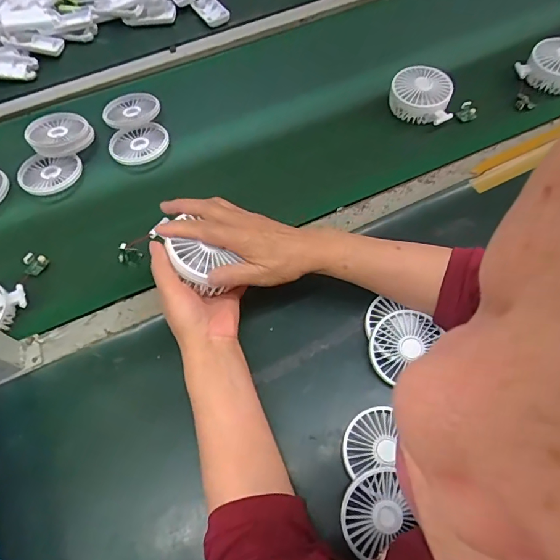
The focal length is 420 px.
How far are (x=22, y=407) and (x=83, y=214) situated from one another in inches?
10.51

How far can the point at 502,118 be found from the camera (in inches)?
25.12

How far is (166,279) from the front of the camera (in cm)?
40.9

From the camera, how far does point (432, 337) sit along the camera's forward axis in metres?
0.481

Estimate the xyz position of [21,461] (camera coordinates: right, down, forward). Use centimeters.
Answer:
(-27.9, 19.6, 45.6)

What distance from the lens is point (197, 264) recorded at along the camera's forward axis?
0.442 metres

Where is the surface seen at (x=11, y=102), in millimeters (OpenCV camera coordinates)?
(-451, -297, 711)

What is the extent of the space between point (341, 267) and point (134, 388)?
10.81 inches

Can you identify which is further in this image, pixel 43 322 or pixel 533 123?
pixel 533 123

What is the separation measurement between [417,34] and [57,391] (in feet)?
3.290

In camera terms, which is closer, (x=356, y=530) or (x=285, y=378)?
(x=356, y=530)

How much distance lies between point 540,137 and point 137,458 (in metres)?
0.679

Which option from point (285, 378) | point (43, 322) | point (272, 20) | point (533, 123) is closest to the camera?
point (285, 378)

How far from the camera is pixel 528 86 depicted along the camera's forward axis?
2.129 ft

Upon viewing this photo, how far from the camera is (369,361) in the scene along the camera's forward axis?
49.8 centimetres

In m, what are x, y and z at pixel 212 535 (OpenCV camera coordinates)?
(-0.056, 0.213, 0.354)

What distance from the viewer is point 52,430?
47.1cm

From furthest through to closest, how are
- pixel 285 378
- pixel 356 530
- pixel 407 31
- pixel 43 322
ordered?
1. pixel 407 31
2. pixel 43 322
3. pixel 285 378
4. pixel 356 530

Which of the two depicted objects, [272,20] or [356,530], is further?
[272,20]

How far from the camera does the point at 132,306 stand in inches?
20.64

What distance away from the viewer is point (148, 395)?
19.27 inches

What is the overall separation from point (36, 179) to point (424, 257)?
0.547 m

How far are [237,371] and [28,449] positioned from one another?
0.857ft
